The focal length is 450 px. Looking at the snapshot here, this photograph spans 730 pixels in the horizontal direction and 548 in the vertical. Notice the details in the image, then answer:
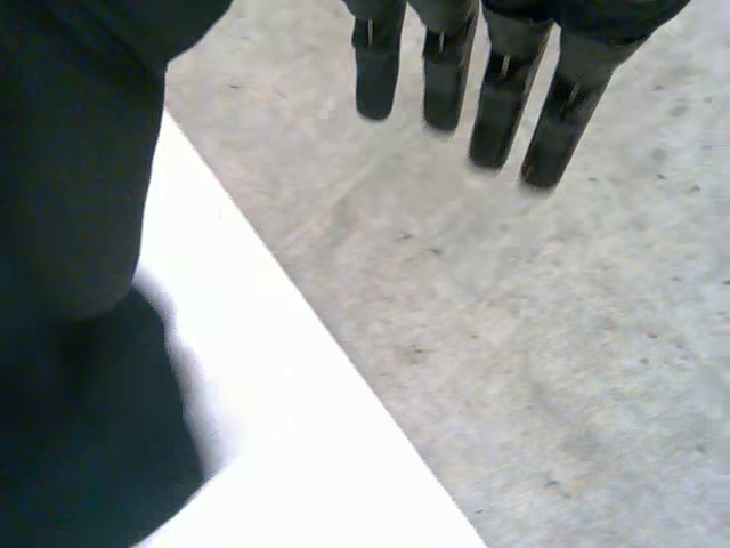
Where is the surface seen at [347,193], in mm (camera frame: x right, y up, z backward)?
(-17, 95, -556)

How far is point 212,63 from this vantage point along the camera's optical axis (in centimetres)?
61.2

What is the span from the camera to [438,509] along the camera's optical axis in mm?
482

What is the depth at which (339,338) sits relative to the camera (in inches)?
22.21

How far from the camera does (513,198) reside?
49.4 cm

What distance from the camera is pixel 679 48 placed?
0.445 meters

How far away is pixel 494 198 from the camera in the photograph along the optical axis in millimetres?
500

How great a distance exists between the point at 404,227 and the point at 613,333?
25.1cm

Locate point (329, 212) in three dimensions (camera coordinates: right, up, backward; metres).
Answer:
(-0.040, 0.072, -0.564)

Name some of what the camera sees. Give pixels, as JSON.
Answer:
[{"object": "cloth", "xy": [80, 434]}]

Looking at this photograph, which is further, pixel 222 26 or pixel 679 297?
pixel 222 26

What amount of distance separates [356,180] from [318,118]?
0.096 metres

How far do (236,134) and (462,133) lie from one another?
0.298m

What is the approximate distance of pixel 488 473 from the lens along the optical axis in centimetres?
50.9

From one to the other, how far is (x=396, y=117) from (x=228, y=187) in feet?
0.802

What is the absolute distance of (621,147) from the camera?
461mm
